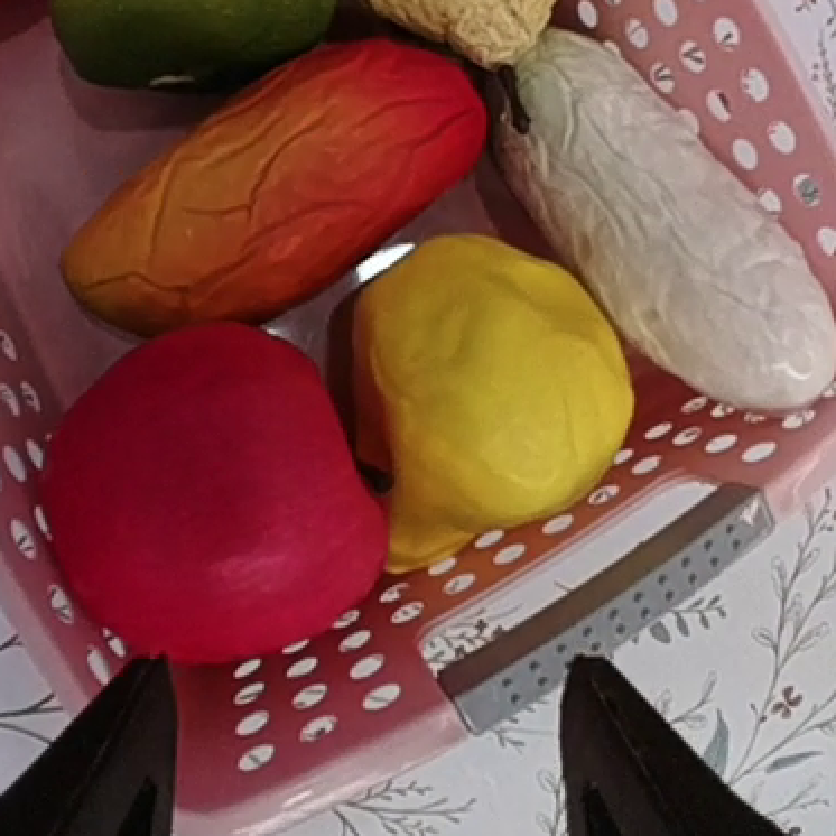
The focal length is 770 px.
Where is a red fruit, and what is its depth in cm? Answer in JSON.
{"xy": [218, 525], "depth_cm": 13.8}
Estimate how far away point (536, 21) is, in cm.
18.3
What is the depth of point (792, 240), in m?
0.17
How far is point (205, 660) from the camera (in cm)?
14.6
